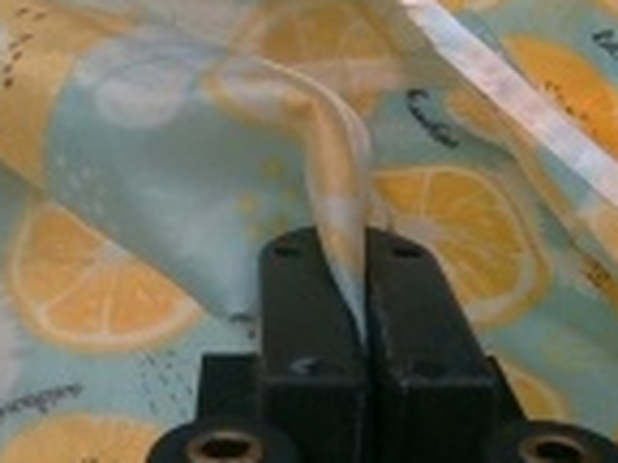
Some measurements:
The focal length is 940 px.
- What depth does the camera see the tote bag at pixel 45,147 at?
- I'd estimate 5.0 inches.
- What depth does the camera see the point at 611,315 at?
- I'd estimate 7.2 inches.
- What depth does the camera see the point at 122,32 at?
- I'd estimate 5.5 inches.
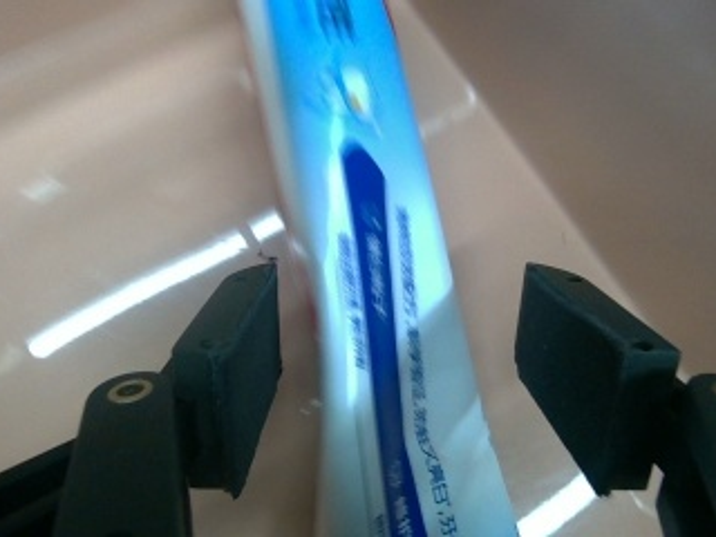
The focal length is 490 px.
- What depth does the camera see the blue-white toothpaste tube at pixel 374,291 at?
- I'd estimate 3.7 inches.
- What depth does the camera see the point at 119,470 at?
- I'd estimate 2.2 inches.
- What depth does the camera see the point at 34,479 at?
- I'd estimate 2.5 inches.
